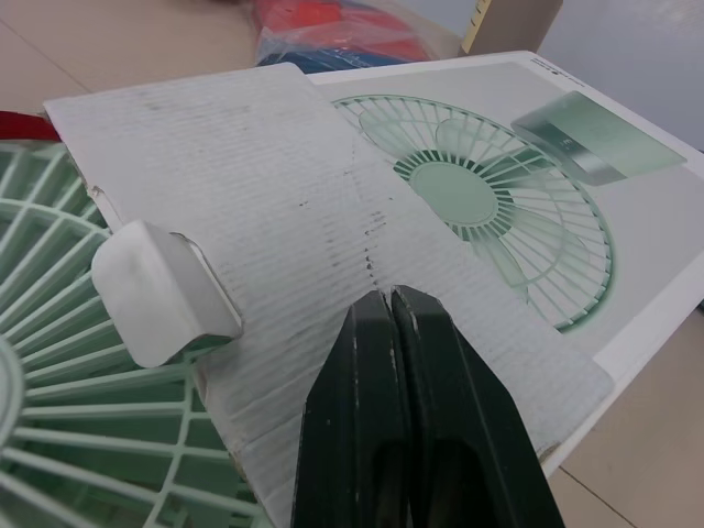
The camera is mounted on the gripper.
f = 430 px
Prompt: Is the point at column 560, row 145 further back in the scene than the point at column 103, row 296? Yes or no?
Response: Yes

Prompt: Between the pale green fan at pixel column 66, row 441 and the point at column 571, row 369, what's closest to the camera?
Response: pale green fan at pixel column 66, row 441

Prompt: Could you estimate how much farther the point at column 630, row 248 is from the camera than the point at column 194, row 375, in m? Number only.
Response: 0.057

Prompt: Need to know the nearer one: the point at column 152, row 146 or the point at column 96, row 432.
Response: point at column 96, row 432

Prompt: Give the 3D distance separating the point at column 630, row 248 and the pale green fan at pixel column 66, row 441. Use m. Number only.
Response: 0.166

